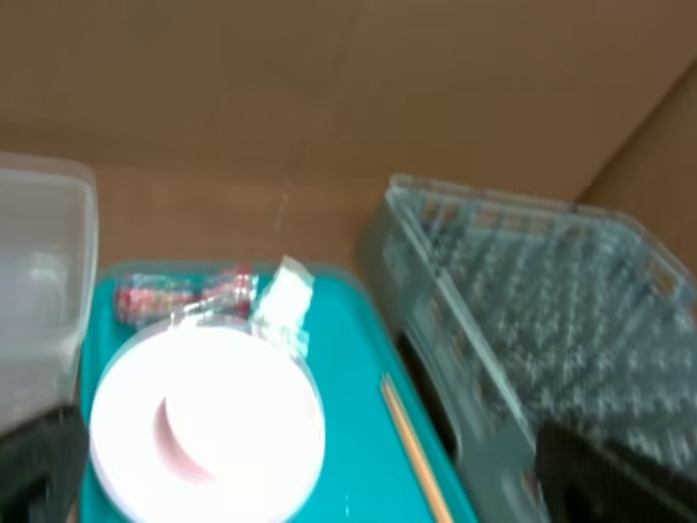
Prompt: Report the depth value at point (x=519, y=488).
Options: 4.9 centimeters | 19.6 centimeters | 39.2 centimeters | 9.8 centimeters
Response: 39.2 centimeters

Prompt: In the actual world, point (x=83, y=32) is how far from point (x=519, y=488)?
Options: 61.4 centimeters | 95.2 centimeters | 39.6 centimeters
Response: 61.4 centimeters

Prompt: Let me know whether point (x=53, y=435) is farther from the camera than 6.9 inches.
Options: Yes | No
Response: No

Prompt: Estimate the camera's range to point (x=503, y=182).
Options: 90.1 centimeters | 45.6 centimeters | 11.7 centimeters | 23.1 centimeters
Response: 90.1 centimeters

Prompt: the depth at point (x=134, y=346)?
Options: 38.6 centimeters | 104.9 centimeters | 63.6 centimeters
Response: 38.6 centimeters

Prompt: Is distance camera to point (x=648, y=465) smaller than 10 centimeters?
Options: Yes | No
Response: Yes

